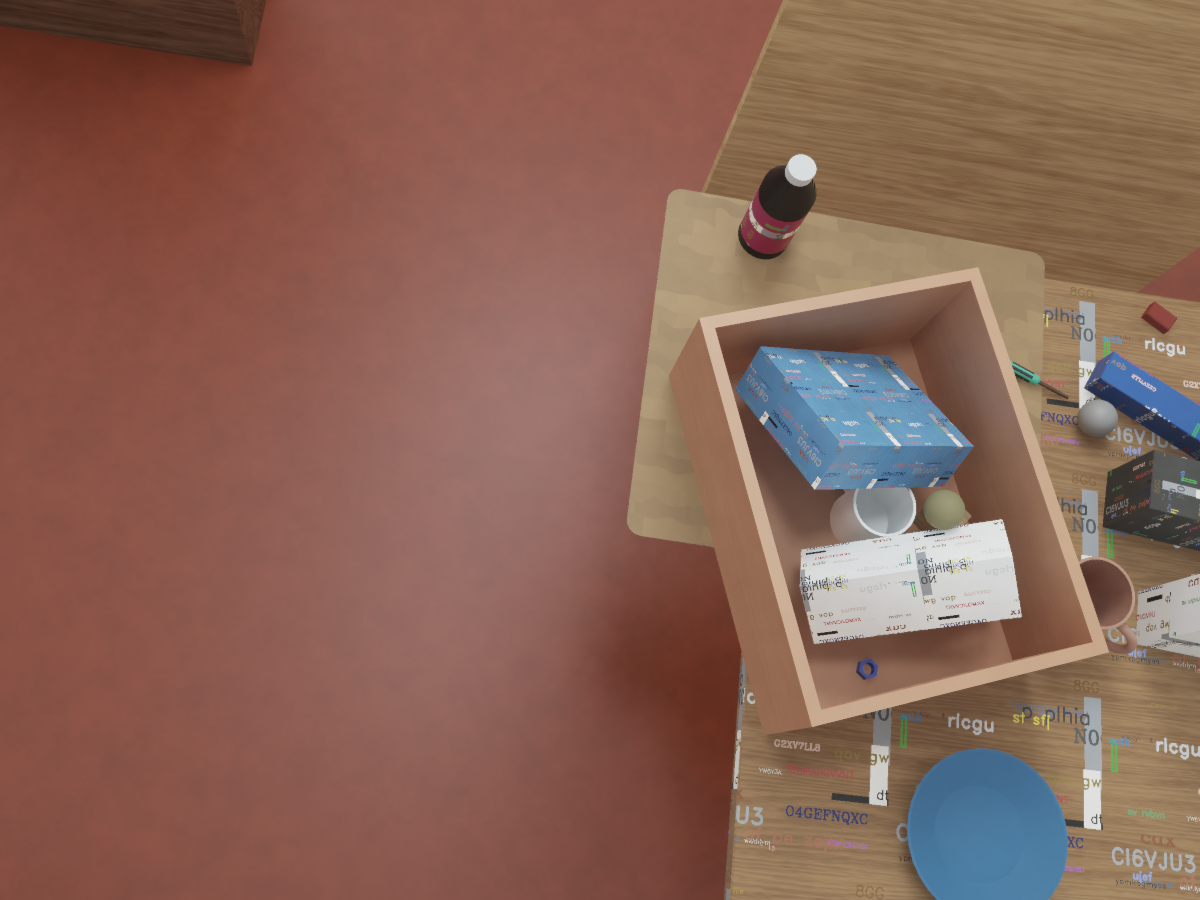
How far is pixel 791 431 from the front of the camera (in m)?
1.164

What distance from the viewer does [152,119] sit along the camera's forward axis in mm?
2277

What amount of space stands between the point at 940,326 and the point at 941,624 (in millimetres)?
334

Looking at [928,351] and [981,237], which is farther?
[981,237]

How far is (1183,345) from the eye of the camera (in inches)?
55.84

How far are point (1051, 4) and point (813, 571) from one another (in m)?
0.763

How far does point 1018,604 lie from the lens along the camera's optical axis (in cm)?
113.7

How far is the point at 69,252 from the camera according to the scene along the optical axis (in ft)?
7.171

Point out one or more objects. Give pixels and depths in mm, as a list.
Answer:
- plate [987, 829]: 1230 mm
- ball [944, 509]: 1164 mm

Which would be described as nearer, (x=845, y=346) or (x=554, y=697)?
(x=845, y=346)

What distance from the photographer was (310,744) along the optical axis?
200.4 cm

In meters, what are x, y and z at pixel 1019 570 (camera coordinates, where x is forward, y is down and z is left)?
(1.231, 0.124, -0.433)

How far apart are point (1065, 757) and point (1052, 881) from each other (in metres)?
0.130

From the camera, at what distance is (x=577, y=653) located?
2100 millimetres

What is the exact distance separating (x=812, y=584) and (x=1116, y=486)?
1.364ft

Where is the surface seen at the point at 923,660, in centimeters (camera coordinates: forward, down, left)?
(127.0, 22.4, -34.5)

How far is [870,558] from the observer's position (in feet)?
3.863

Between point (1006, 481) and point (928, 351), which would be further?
point (928, 351)
